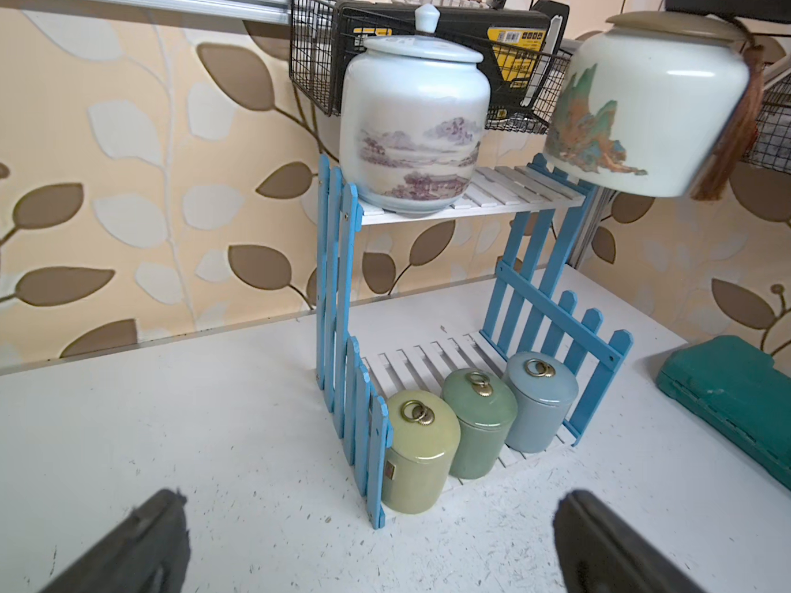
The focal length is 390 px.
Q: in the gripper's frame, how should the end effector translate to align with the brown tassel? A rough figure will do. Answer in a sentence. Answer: The alignment correction needed for the brown tassel in the gripper frame is 266 millimeters to the right and 58 millimeters up.
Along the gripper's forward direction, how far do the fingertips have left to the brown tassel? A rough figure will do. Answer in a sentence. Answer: In the pointing direction, the distance still to close between the jaws and the brown tassel is 237 millimeters.
